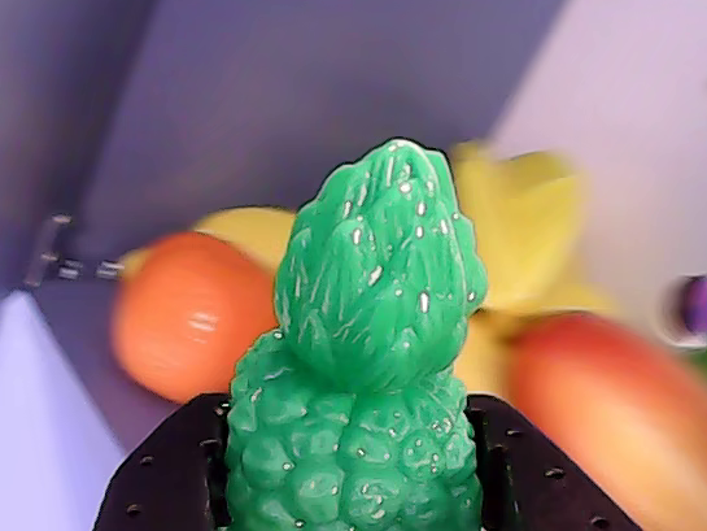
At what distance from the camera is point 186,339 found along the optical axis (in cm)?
26.9

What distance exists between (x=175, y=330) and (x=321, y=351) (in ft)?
0.533

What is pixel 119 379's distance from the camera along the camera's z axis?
0.289 m

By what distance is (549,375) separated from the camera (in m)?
0.280

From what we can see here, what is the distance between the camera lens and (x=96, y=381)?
285mm

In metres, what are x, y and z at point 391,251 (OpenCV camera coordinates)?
(0.005, -0.002, 0.113)

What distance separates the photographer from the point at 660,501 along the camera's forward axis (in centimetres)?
24.7

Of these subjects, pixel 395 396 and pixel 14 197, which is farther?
pixel 14 197

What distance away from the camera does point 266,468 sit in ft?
0.370

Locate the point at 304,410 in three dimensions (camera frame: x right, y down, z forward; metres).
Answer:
(-0.007, 0.020, 0.117)

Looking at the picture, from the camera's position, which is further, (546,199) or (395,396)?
(546,199)

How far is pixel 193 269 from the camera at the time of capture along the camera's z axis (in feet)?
0.917

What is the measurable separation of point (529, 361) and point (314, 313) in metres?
0.187

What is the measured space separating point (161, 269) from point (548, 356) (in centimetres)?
13.2

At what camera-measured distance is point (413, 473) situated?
11.2 cm

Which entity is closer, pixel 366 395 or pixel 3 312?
pixel 366 395

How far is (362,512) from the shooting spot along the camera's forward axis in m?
0.109

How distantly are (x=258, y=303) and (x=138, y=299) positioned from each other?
1.54 inches

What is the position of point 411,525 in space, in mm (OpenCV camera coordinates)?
(8, 35, 113)

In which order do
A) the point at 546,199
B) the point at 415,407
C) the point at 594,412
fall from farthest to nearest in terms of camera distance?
the point at 546,199, the point at 594,412, the point at 415,407

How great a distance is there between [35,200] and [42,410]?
74mm

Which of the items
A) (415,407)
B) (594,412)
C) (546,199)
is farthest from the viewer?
(546,199)
